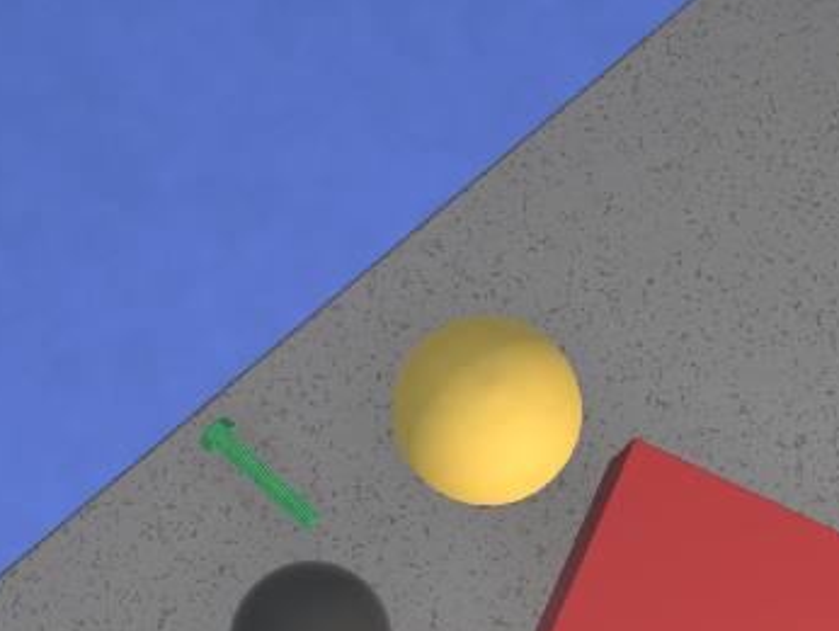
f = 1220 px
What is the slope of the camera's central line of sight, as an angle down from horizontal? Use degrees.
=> approx. 73°
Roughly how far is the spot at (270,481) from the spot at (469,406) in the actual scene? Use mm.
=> approx. 91mm
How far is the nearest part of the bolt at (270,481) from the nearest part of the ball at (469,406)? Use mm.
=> approx. 40mm
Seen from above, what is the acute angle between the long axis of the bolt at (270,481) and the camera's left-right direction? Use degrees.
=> approx. 42°
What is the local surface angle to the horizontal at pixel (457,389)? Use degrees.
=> approx. 22°
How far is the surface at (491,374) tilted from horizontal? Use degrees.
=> approx. 9°
